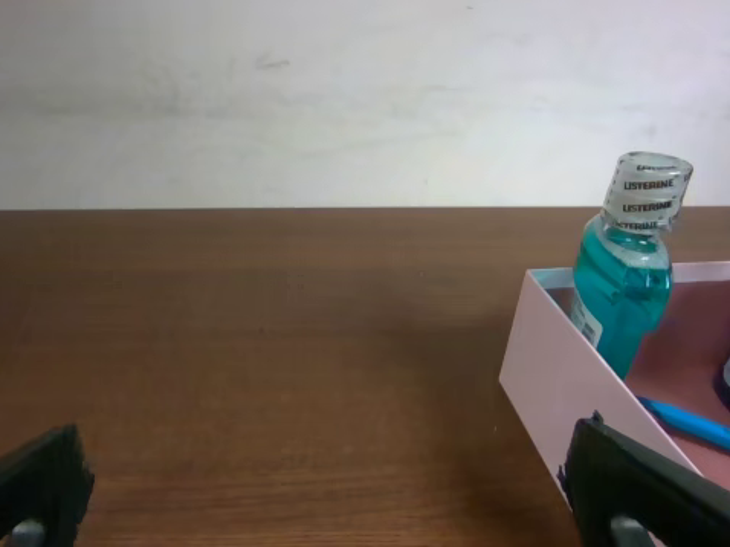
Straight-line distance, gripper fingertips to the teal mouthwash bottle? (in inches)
8.1
